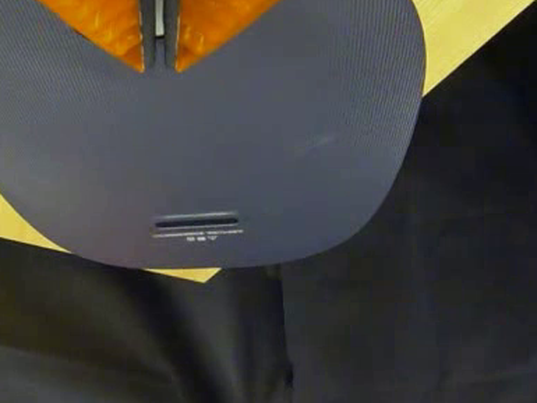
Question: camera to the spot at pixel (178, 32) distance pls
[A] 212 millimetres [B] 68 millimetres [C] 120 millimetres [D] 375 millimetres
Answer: C

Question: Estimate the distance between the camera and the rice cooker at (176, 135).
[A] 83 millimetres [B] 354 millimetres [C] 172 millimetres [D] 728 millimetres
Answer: C

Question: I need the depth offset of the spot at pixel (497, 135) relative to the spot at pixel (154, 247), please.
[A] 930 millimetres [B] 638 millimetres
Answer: B

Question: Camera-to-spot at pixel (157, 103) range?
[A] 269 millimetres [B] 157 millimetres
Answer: B

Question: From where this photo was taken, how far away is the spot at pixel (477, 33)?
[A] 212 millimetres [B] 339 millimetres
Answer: B

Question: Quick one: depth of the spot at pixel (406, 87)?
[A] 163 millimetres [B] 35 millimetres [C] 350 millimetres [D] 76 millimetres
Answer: A

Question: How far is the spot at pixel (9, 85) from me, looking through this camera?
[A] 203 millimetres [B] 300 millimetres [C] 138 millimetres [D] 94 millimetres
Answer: C

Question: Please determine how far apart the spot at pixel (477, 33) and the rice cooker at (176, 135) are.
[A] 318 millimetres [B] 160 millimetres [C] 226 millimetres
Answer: A

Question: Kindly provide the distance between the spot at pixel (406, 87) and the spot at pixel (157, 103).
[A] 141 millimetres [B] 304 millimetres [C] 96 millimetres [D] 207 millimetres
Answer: C

